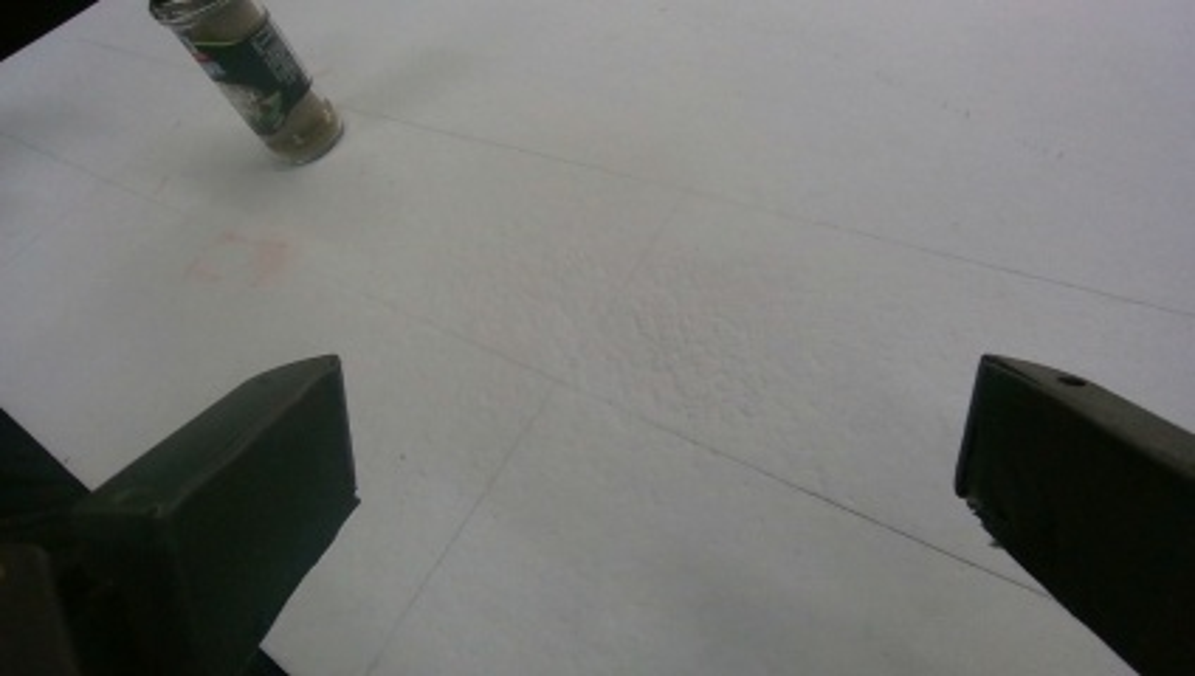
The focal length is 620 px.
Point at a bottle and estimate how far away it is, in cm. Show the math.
Position in the image: (229, 35)
Edge pixels: (222, 90), (284, 37)
Span in the image = √((284 - 222)² + (90 - 37)²) = 82 px
Real span ≈ 3.6 cm
Depth = focal length × real span / span in the image = 620 × 3.6 / 82 = 27.2 cm
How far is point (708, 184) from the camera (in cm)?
23.6
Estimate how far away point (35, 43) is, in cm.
44.7
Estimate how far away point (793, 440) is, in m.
0.174
